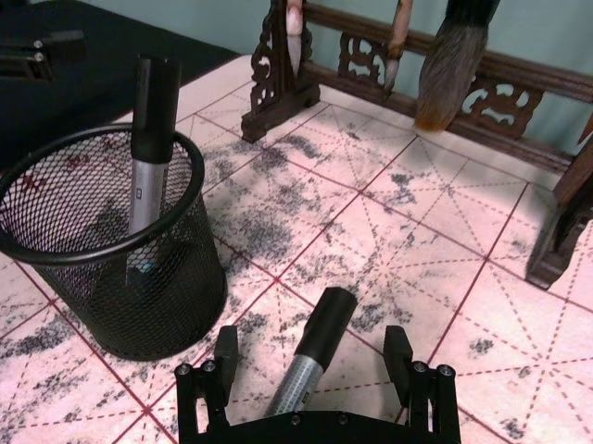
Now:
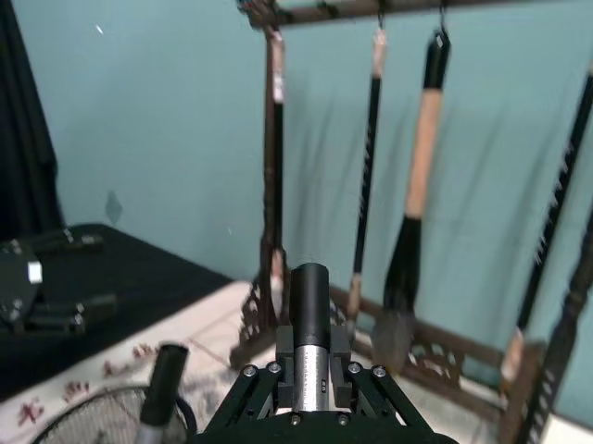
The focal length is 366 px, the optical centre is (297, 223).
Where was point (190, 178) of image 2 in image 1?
out of view
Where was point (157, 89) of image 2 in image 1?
out of view
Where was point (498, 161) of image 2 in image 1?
out of view
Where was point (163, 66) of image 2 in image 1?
out of view
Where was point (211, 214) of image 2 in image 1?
out of view
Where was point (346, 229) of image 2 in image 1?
out of view
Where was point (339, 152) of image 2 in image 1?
out of view
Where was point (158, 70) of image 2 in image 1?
out of view
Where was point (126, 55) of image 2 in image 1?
out of view
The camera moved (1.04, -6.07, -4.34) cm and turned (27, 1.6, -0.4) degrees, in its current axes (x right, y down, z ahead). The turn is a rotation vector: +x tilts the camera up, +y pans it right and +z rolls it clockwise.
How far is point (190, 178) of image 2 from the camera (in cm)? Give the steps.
In image 1: out of view, so can't triangulate
Estimated depth ≈ 52.0 cm
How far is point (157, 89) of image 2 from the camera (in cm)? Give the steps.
In image 1: out of view, so can't triangulate
Estimated depth ≈ 50.6 cm
